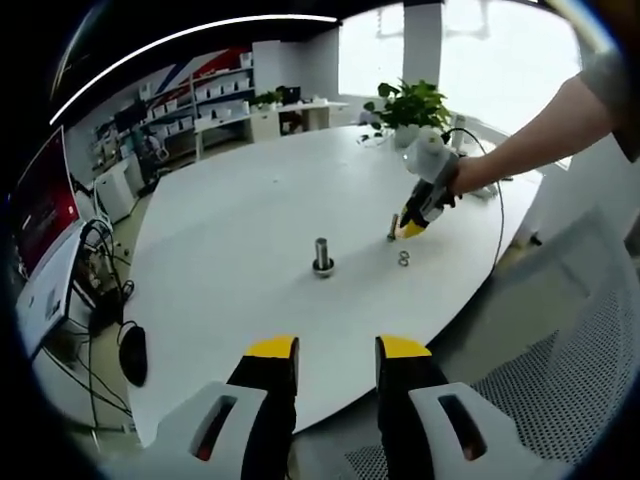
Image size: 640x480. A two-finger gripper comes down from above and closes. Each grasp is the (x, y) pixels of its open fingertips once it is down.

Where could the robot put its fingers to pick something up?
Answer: [[304, 258], [338, 253]]

